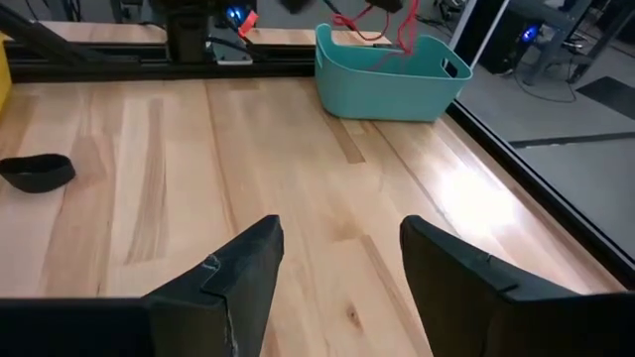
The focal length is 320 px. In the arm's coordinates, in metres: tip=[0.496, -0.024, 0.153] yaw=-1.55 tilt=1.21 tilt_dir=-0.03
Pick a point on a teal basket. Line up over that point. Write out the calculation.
Teal basket: pixel (395, 87)
Spot straight below the gripper: below the picture
Gap right in the picture ≈ 0.102 m
Gap up in the picture ≈ 0.308 m
Picture right, in the arm's axes = (cos(yaw), sin(yaw)) = (cos(-1.55), sin(-1.55)) = (0.021, -1.000)
Picture up, in the arm's axes = (-sin(yaw), cos(yaw)) = (1.000, 0.021)
Move = gap right × picture right + gap up × picture up = 0.102 × (0.021, -1.000) + 0.308 × (1.000, 0.021) = (0.310, -0.096) m
Target = tip + move = (0.496, -0.024) + (0.310, -0.096) = (0.806, -0.120) m
Length of the move = √(0.310² + (-0.096)²) = 0.325 m
Lined up before the move (within 0.02 m)? 0.325 ≥ 0.02, so no
